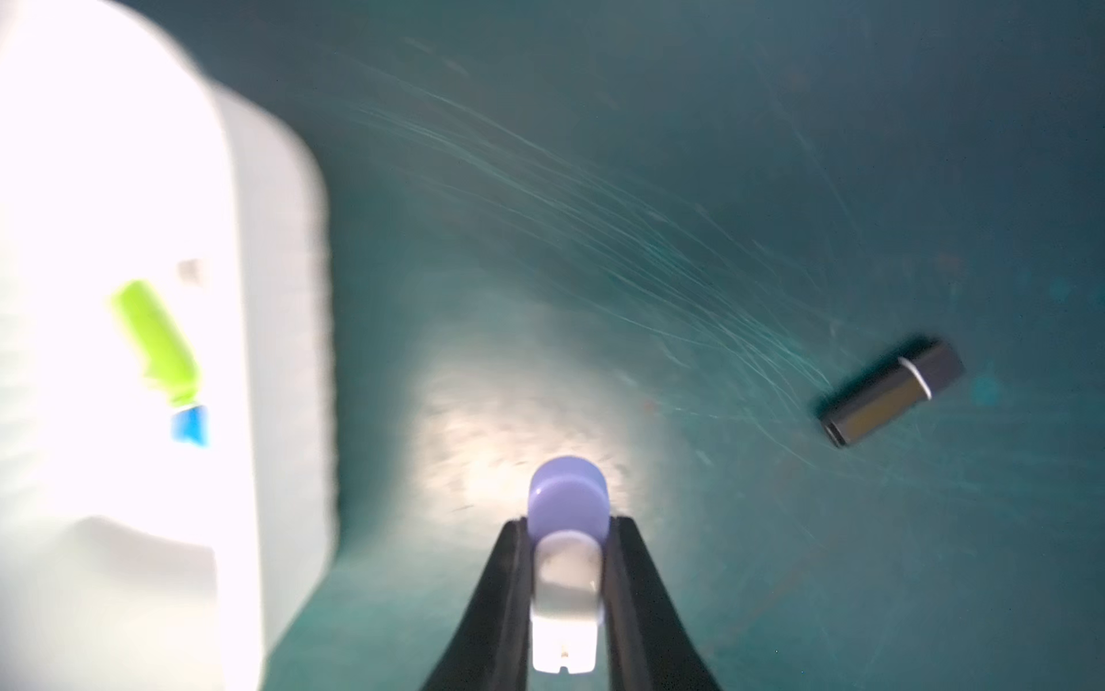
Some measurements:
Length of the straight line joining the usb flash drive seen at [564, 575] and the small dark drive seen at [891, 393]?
Roughly 165 mm in a straight line.

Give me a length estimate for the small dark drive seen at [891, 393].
It's 64 mm long.

